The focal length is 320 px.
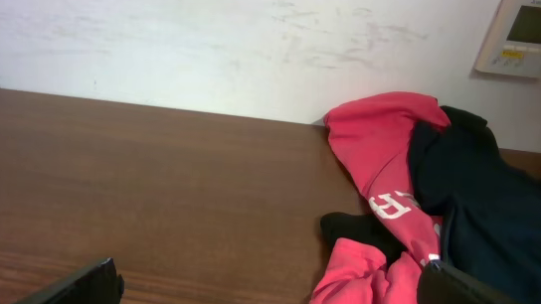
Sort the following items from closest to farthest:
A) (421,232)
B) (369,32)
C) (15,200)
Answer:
(421,232) → (15,200) → (369,32)

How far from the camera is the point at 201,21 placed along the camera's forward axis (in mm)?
549

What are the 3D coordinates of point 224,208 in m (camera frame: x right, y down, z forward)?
(-0.054, 0.066, 0.378)

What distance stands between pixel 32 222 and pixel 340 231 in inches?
12.62

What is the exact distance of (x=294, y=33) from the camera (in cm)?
55.4

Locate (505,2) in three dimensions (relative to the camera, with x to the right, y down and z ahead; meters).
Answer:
(0.374, -0.238, 0.514)

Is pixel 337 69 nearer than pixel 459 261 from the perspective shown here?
No

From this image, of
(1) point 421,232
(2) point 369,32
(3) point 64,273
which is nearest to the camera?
(3) point 64,273

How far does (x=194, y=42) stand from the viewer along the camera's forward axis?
22.27 inches

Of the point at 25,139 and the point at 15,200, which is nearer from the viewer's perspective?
the point at 15,200

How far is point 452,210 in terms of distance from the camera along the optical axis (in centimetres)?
33.3

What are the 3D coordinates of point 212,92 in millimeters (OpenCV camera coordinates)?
(-109, -111, 608)

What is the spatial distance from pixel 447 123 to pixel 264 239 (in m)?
0.384

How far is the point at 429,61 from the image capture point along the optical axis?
1.864ft

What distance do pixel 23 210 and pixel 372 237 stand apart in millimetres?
373

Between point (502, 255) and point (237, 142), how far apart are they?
373 millimetres

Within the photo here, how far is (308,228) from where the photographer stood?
1.196ft

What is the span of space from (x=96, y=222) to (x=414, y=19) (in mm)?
552

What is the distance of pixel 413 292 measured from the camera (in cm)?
25.4

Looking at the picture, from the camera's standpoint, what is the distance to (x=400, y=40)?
21.80 inches

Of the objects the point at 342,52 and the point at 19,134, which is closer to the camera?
the point at 19,134

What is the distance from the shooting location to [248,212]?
37.8 centimetres

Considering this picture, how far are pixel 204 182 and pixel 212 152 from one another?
7.9 centimetres
